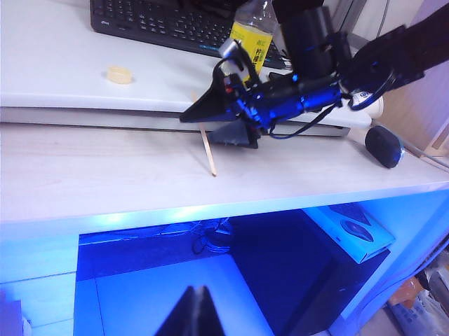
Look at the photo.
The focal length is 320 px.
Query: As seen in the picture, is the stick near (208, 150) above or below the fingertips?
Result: above
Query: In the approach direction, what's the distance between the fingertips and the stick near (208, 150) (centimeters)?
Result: 36.0 cm
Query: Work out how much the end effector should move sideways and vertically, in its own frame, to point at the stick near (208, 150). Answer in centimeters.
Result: left by 2.8 cm / down by 12.5 cm
